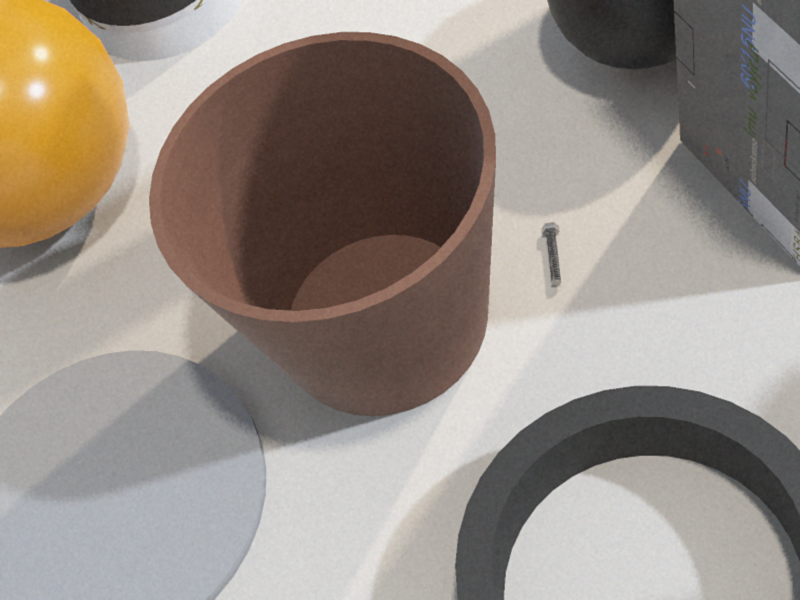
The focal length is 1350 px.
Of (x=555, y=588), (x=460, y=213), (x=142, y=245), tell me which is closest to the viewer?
(x=555, y=588)

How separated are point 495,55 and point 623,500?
164 mm

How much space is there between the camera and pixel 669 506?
14.08 inches

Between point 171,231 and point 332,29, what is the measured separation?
0.153 metres

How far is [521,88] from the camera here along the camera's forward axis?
44.1 cm

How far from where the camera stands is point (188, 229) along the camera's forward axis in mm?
357

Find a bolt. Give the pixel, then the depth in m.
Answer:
(552,251), 0.402 m

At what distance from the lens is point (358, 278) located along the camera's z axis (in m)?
0.411

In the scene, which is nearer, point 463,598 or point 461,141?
point 463,598

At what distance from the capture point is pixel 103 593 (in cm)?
37.3

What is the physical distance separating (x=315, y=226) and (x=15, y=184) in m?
0.089

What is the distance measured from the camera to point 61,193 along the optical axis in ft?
1.344

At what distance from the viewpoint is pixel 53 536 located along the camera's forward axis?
0.386 m

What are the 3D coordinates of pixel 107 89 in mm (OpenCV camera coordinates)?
(-90, -65, 416)

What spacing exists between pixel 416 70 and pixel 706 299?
0.351ft

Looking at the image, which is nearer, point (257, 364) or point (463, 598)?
point (463, 598)

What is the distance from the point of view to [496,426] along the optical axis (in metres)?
0.380

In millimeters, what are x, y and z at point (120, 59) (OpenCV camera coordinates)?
(-100, -86, 486)
